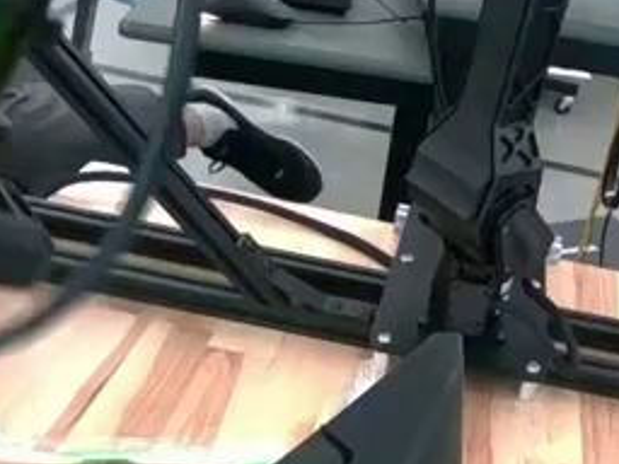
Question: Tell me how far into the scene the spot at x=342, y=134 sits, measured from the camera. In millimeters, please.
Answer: Approx. 2949 millimetres.

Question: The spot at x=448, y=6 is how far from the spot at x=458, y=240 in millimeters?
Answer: Approx. 444 millimetres.

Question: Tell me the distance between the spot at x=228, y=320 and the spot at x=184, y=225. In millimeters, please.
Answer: Approx. 78 millimetres.

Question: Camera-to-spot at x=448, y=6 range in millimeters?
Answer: Approx. 868 millimetres.

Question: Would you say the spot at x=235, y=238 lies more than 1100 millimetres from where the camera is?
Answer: No.

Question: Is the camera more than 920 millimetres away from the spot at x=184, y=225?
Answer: No.

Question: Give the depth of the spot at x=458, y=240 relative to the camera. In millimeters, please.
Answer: Approx. 512 millimetres.

